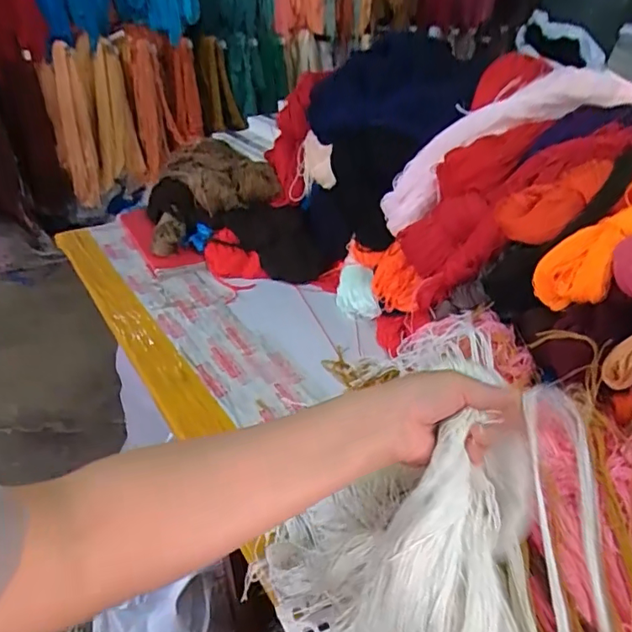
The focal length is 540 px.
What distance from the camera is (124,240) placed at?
1.055 m

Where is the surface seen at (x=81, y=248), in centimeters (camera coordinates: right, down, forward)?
(-43.5, -12.5, 102.3)

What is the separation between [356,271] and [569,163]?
359 millimetres

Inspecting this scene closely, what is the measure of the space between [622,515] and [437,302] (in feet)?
1.112

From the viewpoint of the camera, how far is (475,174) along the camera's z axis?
0.694 m

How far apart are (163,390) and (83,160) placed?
2.085 meters

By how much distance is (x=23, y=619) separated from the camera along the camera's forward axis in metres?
0.304

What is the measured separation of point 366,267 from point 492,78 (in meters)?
0.333

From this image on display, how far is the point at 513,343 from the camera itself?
1.945 ft

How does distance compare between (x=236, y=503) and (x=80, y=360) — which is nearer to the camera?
(x=236, y=503)

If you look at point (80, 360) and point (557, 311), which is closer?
point (557, 311)

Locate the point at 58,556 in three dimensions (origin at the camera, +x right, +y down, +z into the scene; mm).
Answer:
(-154, 144, 318)

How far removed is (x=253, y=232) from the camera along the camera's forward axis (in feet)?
3.161

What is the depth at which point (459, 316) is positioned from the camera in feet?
2.177

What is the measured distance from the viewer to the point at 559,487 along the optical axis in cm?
49.9

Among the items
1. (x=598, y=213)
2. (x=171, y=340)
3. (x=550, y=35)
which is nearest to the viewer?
(x=598, y=213)

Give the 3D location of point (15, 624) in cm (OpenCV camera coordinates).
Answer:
(-17.1, 17.6, 30.1)

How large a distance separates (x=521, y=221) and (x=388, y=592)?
41.9 centimetres

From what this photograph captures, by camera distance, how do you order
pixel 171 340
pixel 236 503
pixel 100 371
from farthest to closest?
pixel 100 371
pixel 171 340
pixel 236 503

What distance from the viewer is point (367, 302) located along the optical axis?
0.852 metres

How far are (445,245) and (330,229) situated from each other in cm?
27.6

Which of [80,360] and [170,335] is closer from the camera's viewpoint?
[170,335]

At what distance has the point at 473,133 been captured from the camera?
2.411ft
